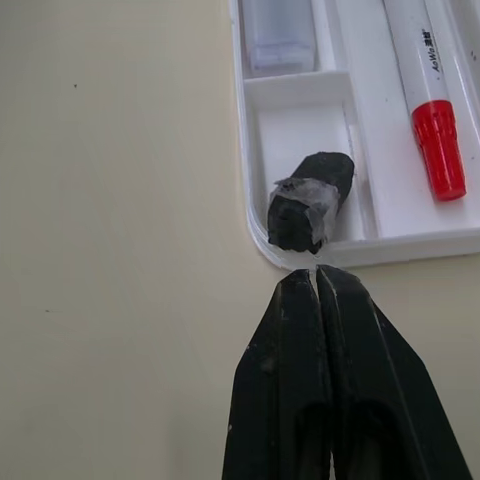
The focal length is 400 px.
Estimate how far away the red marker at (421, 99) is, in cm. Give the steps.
Physical span ~ 1.3 cm
Edges: (407, 103), (446, 93)
Span in the image = sqrt((446 - 407)**2 + (103 - 93)**2) = 40 px
Distance = focal length * physical span / span in the image = 400 * 1.3 / 40 = 13.0 cm
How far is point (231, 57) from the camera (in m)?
0.15
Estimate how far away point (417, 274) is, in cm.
12.9
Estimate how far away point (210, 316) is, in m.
0.13
